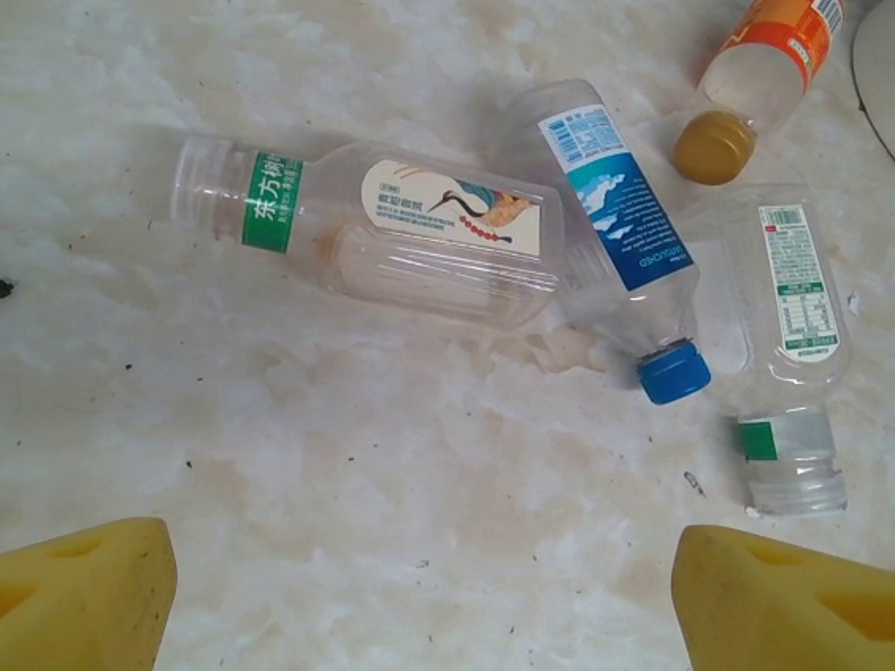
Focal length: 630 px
**Give me a length estimate for the white-green label at pixel (x=808, y=329). Answer in a sentence.**
From one end to the other, the white-green label at pixel (x=808, y=329) is roughly 7.5 centimeters.

**What is the depth value of the blue-capped bottle at pixel (x=629, y=281)? Answer in a sentence.**
The range from the camera to the blue-capped bottle at pixel (x=629, y=281) is 27.7 centimeters.

**Straight-line distance, the blue-capped bottle at pixel (x=629, y=281) to the white-green label at pixel (x=808, y=329)? Answer in a sentence.**
The 3D distance between the blue-capped bottle at pixel (x=629, y=281) and the white-green label at pixel (x=808, y=329) comes to 9.3 centimeters.

**How much distance separates the camera from the white-green label at pixel (x=808, y=329)? Answer in a sentence.**
In camera coordinates, the white-green label at pixel (x=808, y=329) has a depth of 29.1 centimeters.

